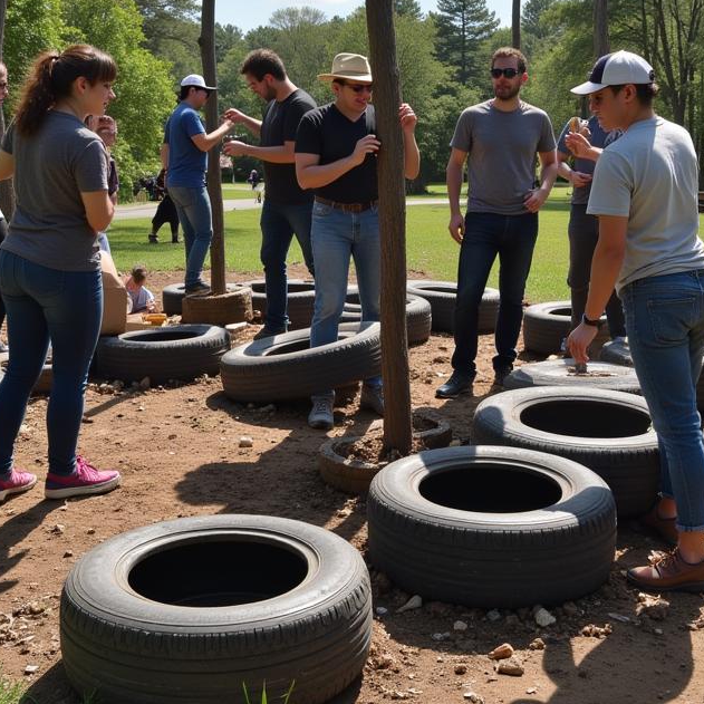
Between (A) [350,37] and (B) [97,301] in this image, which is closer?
(B) [97,301]

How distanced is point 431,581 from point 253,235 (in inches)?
663

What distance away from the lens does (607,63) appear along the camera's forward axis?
3535 mm

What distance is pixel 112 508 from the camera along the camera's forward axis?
4.66 m

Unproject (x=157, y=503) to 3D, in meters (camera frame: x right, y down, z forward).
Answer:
(-1.00, 0.78, 4.70)

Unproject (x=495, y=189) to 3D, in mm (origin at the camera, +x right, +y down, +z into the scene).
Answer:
(1049, -1187, 6325)

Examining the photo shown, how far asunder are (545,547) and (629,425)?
1946 millimetres

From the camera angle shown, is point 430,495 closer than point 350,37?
Yes

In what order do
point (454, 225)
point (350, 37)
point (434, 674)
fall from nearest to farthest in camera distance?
point (434, 674)
point (454, 225)
point (350, 37)

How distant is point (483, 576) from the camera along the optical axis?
3.51 metres

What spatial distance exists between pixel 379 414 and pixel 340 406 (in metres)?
0.41

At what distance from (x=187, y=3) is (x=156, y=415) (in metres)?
52.2

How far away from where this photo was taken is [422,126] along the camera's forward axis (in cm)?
5929

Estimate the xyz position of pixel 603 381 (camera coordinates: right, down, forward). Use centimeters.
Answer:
(158, 18, 549)

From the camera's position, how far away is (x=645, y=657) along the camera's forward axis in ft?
10.8

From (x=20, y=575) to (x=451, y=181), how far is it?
4.17m

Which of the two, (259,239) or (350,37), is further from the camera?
(350,37)

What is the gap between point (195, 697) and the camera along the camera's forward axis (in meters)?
2.77

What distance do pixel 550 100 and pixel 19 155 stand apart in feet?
167

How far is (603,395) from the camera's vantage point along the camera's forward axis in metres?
5.12

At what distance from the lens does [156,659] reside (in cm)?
278

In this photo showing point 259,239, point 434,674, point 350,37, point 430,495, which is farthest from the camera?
point 350,37

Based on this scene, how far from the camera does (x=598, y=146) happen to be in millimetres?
6906
